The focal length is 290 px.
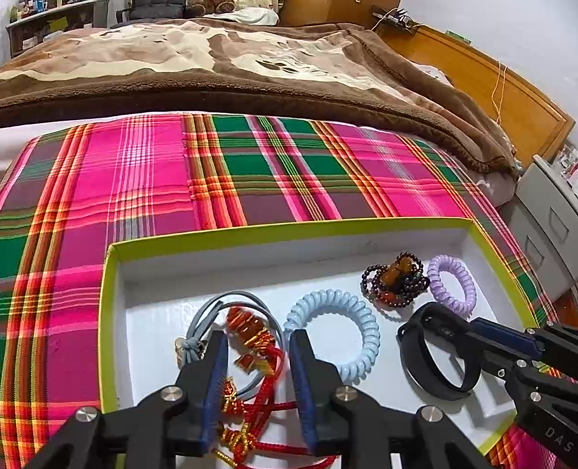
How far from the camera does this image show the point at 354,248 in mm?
183

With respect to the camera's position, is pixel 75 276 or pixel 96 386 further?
pixel 75 276

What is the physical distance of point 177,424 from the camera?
0.200 ft

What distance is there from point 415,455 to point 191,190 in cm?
20.2

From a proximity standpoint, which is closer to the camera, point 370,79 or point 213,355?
point 213,355

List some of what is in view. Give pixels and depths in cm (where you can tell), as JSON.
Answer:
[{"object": "red beaded cord bracelet", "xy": [248, 331]}, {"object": "brown blanket", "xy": [214, 65], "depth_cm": 59.8}, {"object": "grey hair tie", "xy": [206, 316]}, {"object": "black band", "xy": [424, 364]}]

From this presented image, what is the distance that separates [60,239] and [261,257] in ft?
0.433

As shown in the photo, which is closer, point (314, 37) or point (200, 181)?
point (200, 181)

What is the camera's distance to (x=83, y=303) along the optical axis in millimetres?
121

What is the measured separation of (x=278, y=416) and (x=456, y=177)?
382 mm

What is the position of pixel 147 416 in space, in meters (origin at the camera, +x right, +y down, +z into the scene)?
(-0.037, 0.048, 0.058)

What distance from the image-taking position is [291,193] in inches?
8.95

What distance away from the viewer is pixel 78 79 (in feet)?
1.339

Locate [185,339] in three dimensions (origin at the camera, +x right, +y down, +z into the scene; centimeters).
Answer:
(-4.6, 4.7, 11.7)

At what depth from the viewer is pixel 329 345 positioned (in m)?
0.143

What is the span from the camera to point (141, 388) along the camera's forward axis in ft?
0.339

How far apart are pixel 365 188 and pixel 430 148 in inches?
8.69

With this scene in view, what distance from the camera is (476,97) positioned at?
1103 mm
